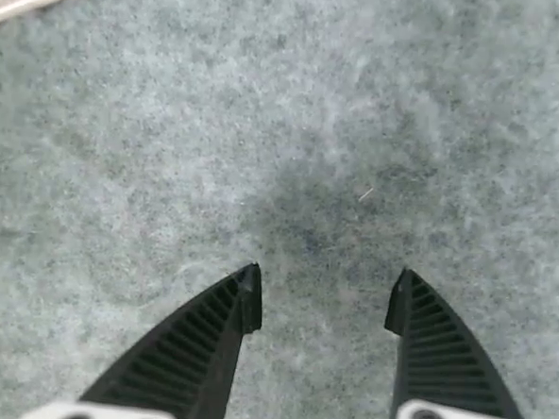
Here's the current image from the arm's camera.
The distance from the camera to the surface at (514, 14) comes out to 13.0 cm.
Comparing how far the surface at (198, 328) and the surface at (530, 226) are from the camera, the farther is the surface at (530, 226).
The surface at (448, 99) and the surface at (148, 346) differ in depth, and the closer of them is the surface at (148, 346).
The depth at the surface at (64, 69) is 14.1 cm.
